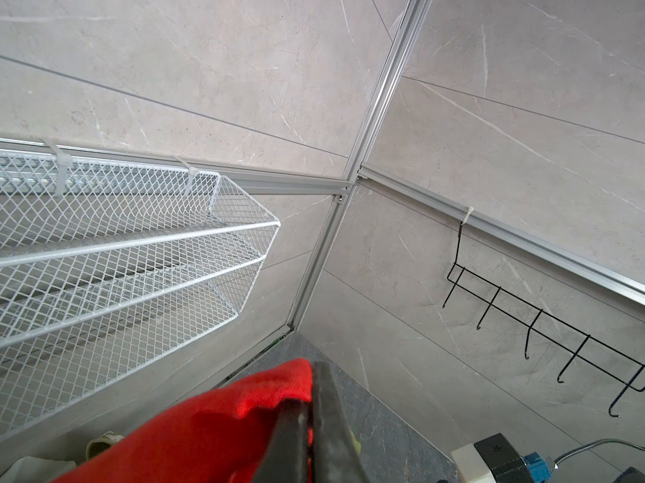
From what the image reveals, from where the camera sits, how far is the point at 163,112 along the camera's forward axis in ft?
0.852

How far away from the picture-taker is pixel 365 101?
60.8cm

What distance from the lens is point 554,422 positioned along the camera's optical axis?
0.588 m

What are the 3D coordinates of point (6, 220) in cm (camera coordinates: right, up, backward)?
(-22.8, 1.4, -18.6)

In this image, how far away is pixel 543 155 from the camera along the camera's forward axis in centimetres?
53.0

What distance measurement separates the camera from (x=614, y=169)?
1.602 ft

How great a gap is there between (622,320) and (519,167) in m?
0.310

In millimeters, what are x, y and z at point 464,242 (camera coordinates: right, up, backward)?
(313, 0, -612)

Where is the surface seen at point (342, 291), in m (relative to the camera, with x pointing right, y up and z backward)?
(0.054, -0.129, -0.774)

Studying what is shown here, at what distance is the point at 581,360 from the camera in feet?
1.803

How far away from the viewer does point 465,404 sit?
664mm

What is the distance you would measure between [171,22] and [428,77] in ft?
1.798

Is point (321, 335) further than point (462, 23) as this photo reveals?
Yes

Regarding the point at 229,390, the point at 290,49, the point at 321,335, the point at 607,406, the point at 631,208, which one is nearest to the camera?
the point at 229,390

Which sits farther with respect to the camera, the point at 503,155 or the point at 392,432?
the point at 392,432

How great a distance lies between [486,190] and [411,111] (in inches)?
9.16

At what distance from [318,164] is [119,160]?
385 mm

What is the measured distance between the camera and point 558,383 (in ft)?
1.881

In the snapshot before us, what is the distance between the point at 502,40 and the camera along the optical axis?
20.92 inches

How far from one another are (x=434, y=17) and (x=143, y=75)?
61.9 cm

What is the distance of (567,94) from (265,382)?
2.263ft

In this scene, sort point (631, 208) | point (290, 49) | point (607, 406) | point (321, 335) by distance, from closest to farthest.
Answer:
point (290, 49) → point (631, 208) → point (607, 406) → point (321, 335)
